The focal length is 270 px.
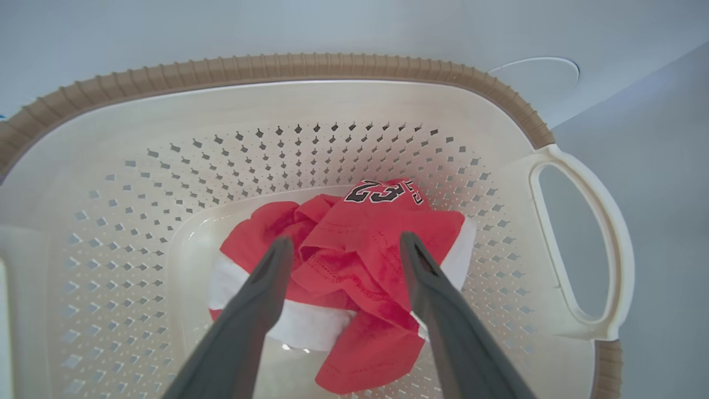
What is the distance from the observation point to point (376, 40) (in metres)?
0.141

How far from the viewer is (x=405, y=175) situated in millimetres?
212

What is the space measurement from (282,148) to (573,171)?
16.0 cm

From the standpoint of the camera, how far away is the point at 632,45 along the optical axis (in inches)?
6.57

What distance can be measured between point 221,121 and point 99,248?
112 mm

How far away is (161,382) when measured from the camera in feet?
0.613

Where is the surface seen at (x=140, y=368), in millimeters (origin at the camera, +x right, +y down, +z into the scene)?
(-148, 122, 180)

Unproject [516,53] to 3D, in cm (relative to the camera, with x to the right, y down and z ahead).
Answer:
(10.2, -8.7, 16.5)

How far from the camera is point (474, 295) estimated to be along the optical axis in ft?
0.642

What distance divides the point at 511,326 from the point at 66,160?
0.255m

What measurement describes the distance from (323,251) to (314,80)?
0.283ft

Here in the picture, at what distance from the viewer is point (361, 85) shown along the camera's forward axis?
140mm

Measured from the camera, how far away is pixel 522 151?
14.9 centimetres

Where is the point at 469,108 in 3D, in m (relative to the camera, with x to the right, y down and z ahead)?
(0.066, -0.048, 0.152)

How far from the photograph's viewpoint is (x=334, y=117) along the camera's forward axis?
158mm

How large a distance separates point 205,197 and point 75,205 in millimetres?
75

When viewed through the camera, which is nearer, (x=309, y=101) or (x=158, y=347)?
(x=309, y=101)

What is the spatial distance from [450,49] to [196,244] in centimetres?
23.3

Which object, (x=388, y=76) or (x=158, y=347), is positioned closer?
(x=388, y=76)

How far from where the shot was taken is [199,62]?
12.4 cm

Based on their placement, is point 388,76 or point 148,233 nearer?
point 388,76
